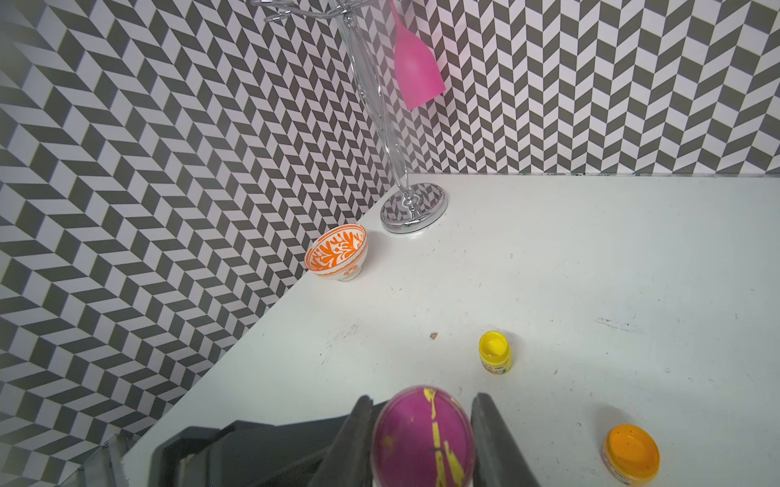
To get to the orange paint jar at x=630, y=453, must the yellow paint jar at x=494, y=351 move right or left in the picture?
right
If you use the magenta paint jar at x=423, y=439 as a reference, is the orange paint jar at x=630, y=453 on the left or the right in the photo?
right
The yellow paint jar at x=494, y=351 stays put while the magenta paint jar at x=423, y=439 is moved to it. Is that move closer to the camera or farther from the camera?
farther
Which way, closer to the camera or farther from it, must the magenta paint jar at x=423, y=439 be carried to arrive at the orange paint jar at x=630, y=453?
farther
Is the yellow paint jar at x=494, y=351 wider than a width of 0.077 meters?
nope
